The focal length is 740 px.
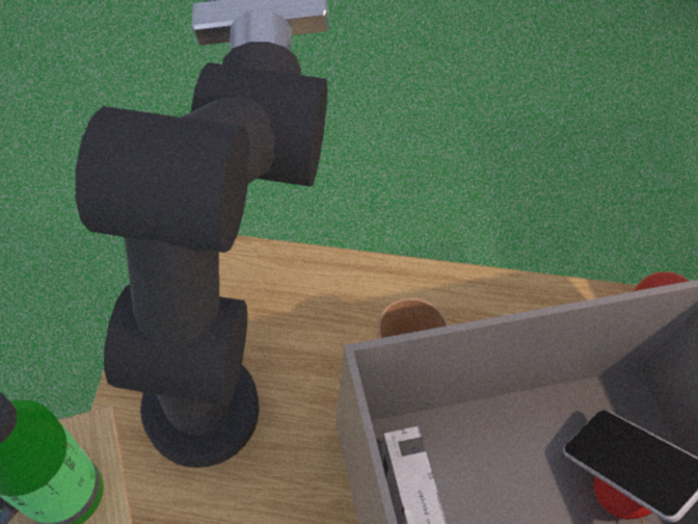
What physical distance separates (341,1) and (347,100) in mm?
402

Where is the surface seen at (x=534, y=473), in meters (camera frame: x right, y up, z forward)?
(0.216, -0.247, 0.872)

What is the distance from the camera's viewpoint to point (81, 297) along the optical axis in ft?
5.451

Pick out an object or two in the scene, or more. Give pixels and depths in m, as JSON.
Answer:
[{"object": "phone", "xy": [640, 465], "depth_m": 0.796}, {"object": "bottle", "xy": [28, 459], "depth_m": 0.435}]

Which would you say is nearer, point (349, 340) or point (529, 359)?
point (529, 359)

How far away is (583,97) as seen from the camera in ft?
6.780

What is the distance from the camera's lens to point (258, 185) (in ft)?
6.077

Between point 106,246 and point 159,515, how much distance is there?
3.380 feet

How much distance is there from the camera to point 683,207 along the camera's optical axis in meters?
1.883

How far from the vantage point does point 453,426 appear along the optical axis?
89.6 cm

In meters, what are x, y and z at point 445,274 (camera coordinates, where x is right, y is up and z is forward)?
(0.130, -0.018, 1.011)

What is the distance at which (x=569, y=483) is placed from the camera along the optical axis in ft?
2.848

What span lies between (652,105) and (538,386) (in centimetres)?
141.3

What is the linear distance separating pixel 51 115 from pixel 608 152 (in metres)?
1.474

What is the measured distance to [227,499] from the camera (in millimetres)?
839

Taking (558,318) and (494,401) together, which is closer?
(558,318)

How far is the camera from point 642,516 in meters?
0.812

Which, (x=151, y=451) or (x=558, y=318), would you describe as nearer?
(x=558, y=318)
